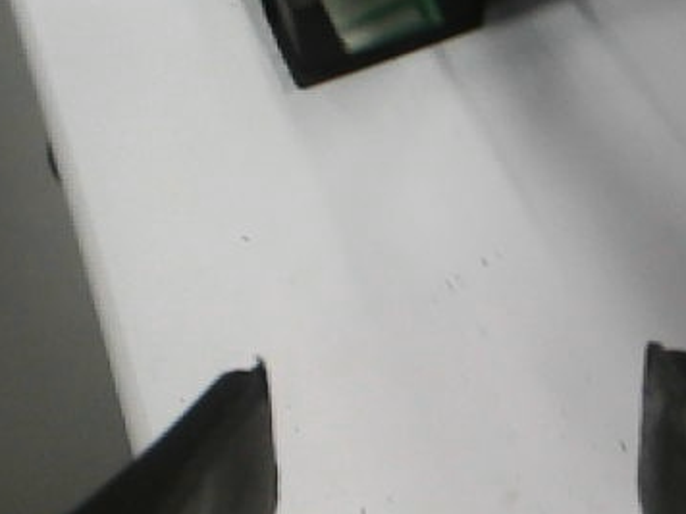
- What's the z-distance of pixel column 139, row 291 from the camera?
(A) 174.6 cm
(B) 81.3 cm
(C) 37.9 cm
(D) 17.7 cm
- C
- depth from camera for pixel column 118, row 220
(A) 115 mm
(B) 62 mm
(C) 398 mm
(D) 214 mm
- C
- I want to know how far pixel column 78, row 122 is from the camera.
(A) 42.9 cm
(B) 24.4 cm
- A
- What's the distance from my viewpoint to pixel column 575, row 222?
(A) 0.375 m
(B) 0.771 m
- A
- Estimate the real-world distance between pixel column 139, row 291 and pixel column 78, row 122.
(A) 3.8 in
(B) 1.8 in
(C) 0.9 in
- A
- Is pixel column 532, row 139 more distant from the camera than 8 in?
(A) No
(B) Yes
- B
